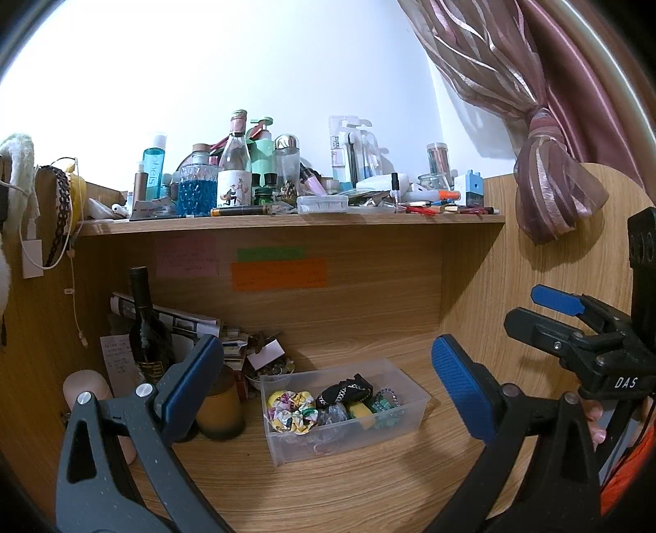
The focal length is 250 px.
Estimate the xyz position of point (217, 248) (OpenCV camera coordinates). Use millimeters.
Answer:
(-222, -37, 480)

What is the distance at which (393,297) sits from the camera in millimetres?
596

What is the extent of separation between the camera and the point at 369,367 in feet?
1.531

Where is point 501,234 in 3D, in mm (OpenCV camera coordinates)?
(349, -63, 414)

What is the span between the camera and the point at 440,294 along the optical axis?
0.626 meters

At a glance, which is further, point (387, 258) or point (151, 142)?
point (387, 258)

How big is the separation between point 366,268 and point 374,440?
1.201ft

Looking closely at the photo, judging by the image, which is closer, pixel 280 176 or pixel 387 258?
pixel 280 176

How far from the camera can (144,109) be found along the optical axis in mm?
396

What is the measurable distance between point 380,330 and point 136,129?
0.775 m

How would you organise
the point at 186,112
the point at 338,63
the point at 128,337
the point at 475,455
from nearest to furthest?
the point at 475,455, the point at 128,337, the point at 186,112, the point at 338,63

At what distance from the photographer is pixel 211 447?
29.5 centimetres

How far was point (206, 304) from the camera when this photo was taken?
485mm

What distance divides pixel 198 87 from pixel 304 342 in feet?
2.150

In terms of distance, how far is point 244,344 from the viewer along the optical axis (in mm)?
420

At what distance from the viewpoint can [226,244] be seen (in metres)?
0.484

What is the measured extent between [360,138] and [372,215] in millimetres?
254

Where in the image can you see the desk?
(369, 483)
